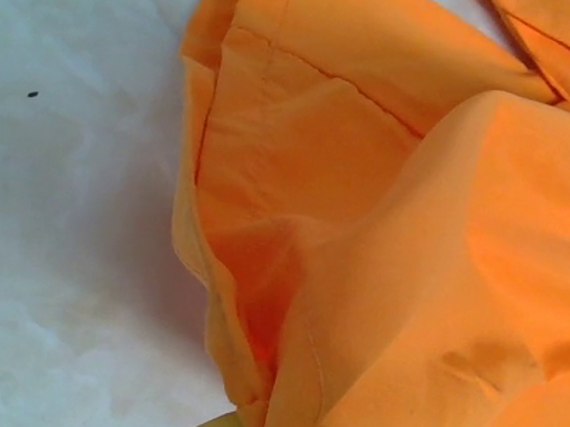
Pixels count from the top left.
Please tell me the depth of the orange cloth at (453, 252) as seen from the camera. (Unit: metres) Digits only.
0.239
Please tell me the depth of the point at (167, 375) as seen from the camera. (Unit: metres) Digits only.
0.209
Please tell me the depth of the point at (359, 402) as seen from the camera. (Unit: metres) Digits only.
0.220
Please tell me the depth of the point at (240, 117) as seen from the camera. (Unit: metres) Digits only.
0.237
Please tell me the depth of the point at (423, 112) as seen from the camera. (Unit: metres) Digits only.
0.274
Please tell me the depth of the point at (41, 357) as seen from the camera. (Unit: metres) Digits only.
0.192
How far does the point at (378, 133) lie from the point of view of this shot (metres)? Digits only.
0.262
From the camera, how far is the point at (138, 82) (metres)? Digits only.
0.226
